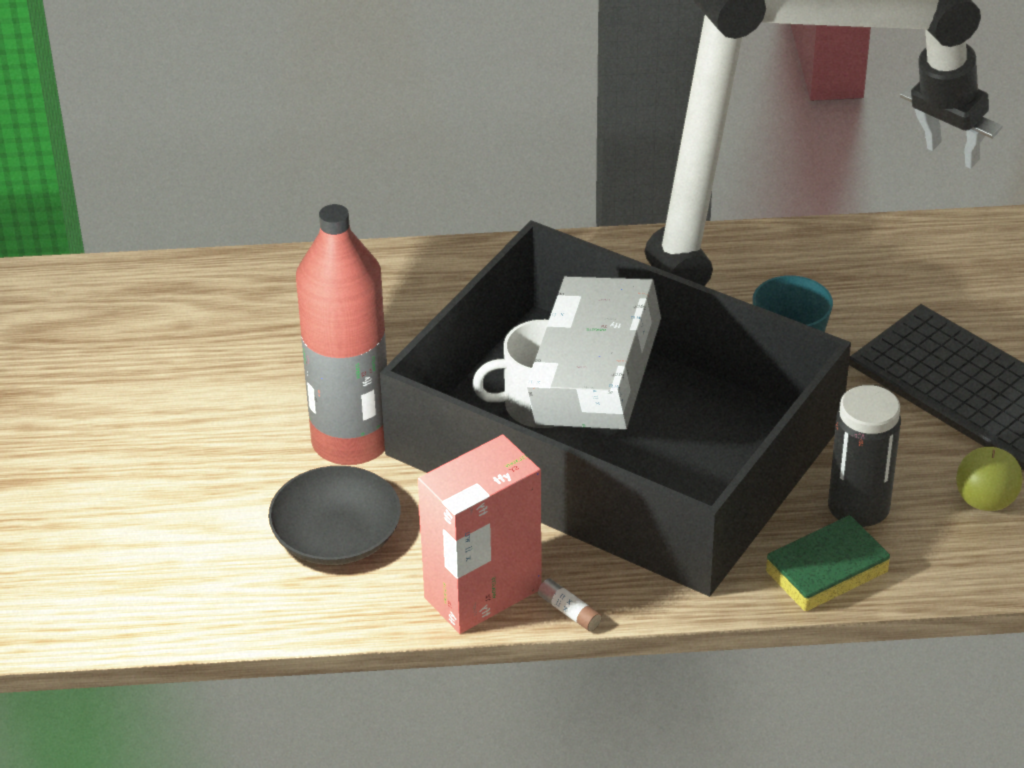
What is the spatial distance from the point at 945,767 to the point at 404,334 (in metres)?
1.20

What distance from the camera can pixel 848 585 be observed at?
2.54m

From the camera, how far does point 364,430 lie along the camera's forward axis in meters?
2.67

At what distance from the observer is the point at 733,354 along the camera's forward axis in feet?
9.03

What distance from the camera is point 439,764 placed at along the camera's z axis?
3590 mm

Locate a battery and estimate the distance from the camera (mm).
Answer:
(569, 604), 2518 mm

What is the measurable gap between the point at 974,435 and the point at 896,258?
316 millimetres

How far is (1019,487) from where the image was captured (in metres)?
2.61

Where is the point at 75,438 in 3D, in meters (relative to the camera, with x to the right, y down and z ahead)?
(-0.477, 0.060, 2.736)

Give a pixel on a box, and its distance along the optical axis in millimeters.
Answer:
[481,533], 2444 millimeters

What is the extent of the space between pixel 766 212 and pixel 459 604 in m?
2.16

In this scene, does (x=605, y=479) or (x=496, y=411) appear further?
(x=496, y=411)

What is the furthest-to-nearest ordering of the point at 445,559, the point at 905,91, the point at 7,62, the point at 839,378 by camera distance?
the point at 7,62 > the point at 905,91 > the point at 839,378 > the point at 445,559

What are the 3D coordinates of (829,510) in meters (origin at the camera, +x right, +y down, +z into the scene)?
(0.335, 0.133, 2.639)

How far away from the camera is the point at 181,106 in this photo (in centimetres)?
478.1

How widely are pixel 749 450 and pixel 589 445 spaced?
173 millimetres

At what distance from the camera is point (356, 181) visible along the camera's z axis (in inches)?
181.13

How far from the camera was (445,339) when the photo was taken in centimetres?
271.8

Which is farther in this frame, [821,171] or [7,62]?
[821,171]
